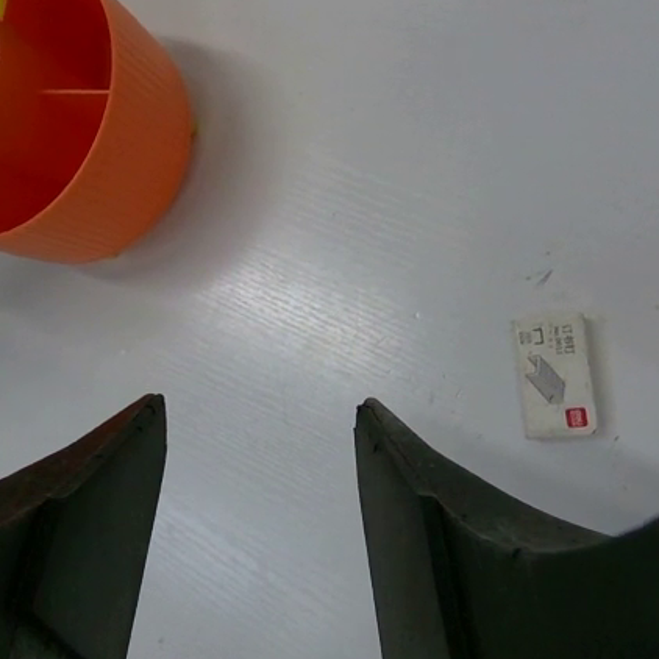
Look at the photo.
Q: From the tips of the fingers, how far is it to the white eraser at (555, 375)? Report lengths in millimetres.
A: approx 176 millimetres
